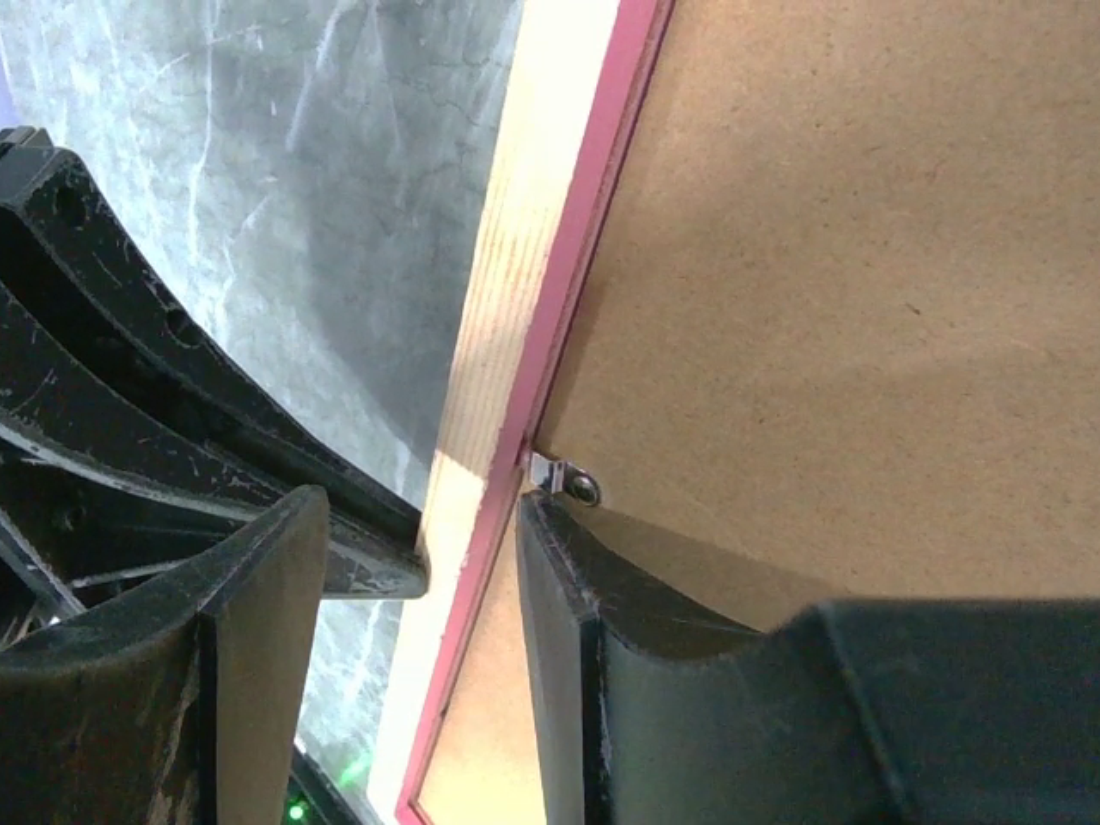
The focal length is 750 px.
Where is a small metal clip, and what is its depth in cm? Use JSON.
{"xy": [557, 476], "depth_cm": 14.3}
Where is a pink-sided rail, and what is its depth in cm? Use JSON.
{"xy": [612, 116], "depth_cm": 10.0}
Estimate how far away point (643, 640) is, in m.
0.071
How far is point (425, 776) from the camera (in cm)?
25.8
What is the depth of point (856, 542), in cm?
10.0
